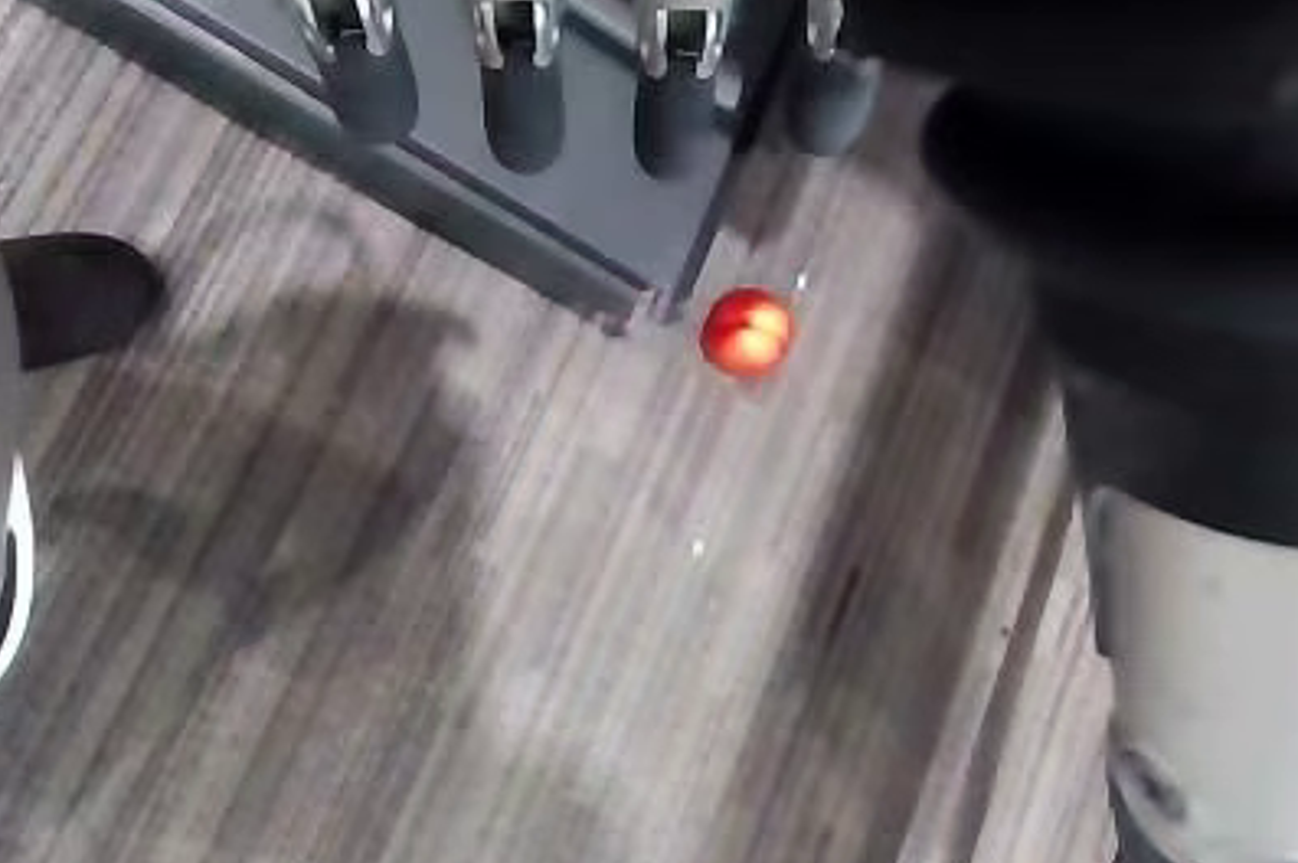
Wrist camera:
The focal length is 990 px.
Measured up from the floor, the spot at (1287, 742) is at 544mm.
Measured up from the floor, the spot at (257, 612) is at 0mm.
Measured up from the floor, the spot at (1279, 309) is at 567mm.
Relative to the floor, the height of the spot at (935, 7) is 558mm.
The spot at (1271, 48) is 574mm above the floor.
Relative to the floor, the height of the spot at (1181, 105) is 569mm.
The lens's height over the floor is 610mm.
